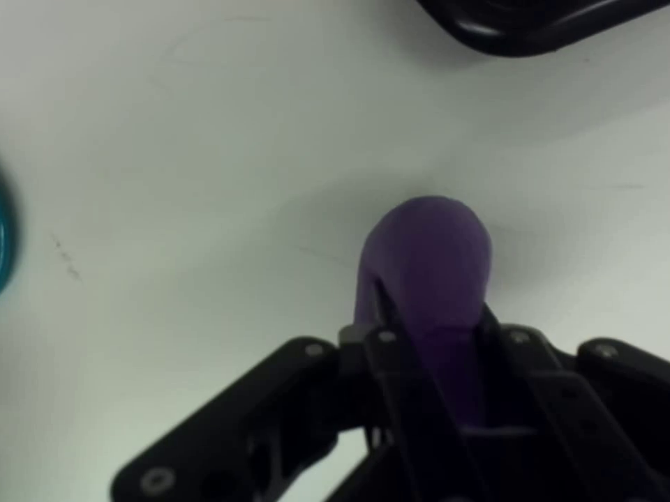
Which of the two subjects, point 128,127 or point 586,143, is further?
point 128,127

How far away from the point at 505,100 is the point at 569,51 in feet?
0.090

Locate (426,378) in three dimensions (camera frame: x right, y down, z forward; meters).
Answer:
(0.018, 0.026, 0.103)

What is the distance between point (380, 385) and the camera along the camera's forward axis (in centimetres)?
10.2

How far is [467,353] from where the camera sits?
0.141 m

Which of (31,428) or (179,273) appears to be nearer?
(179,273)

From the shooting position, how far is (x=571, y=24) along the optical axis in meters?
0.167

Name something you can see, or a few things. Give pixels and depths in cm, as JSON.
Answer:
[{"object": "toy", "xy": [433, 259], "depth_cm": 15.5}]

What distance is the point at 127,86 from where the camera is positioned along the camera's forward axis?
224mm

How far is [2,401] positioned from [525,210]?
0.274 meters

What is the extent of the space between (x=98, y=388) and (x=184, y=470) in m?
0.195

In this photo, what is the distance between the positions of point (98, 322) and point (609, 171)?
0.235 m

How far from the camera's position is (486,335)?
0.445ft

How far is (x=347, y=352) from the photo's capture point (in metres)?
0.128

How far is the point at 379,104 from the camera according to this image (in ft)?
0.682

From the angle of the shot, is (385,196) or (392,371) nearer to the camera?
(392,371)

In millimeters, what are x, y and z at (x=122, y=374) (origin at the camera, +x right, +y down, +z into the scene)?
(-105, 61, 250)

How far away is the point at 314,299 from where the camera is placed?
0.227m
